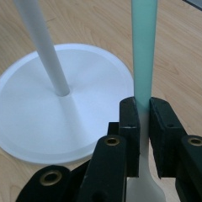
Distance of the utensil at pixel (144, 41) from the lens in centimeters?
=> 7.7 cm
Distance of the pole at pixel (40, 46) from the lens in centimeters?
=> 19.9 cm
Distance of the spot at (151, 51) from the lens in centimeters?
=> 8.1 cm
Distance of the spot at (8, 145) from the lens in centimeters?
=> 23.9 cm
